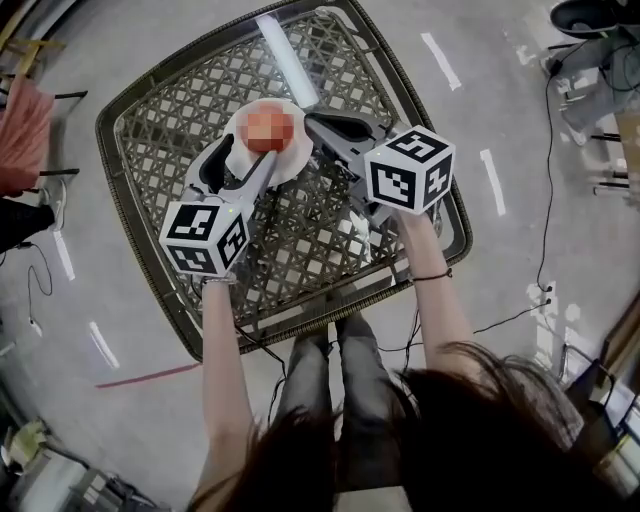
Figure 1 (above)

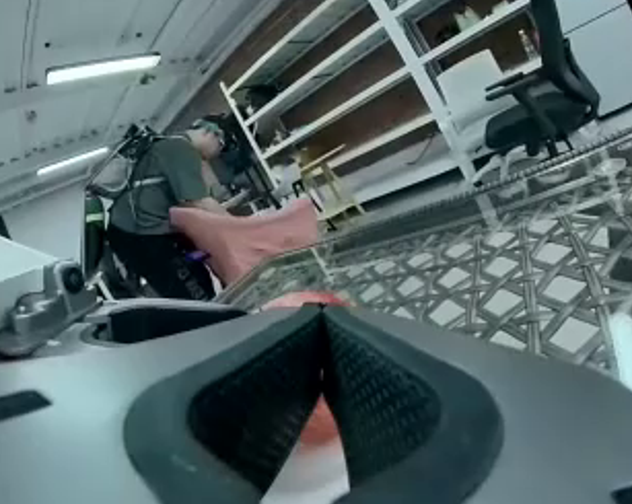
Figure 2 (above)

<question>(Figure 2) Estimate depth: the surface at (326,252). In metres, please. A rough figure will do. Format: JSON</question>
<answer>{"value_m": 0.5}</answer>
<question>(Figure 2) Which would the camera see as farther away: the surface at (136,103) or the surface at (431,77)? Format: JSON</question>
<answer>{"value": "surface at (136,103)"}</answer>
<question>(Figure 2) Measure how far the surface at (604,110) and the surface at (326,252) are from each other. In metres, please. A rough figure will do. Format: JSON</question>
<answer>{"value_m": 2.4}</answer>
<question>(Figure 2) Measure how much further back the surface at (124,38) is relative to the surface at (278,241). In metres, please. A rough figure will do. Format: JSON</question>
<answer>{"value_m": 0.9}</answer>
